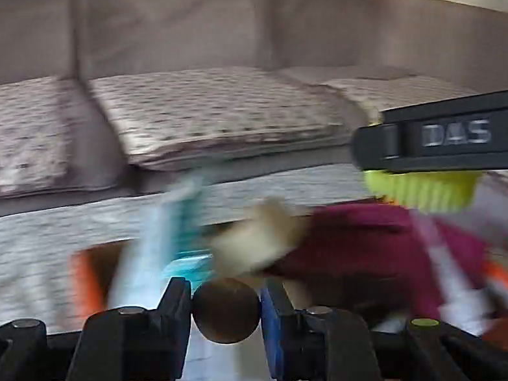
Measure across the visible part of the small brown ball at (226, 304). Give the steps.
Actual size ≈ 1.8 cm
Endpoints: (226, 280), (226, 344)
Size in the image = 344 - 280 = 64 px
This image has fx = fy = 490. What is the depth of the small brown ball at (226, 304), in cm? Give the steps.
Distance = focal length × actual size / size in the image = 490 × 1.8 / 64 = 13.8 cm
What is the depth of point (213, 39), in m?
1.464
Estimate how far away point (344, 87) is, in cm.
125.0
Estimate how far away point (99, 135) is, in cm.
87.5
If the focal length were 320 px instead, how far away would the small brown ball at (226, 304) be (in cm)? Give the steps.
Distance = focal length × actual size / size in the image = 320 × 1.8 / 64 = 9.0 cm
